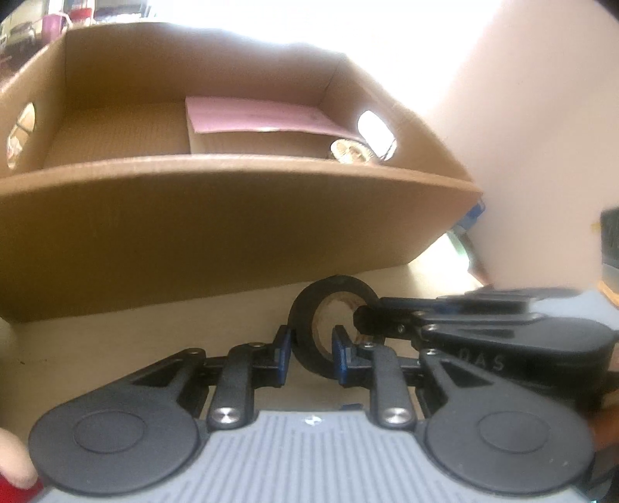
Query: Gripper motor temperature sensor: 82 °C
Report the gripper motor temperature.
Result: The gripper motor temperature is 82 °C.
Query: At what distance from the camera does the point at [350, 150] appear (cm)? Digits only.
Result: 29.0
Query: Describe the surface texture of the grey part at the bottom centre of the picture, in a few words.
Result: Fine parallel ridges
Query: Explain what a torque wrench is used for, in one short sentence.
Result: A torque wrench is used to tighten bolts or nuts to a set torque.
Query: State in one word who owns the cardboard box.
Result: Unknown
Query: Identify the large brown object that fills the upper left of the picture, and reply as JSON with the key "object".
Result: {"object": "cardboard box"}
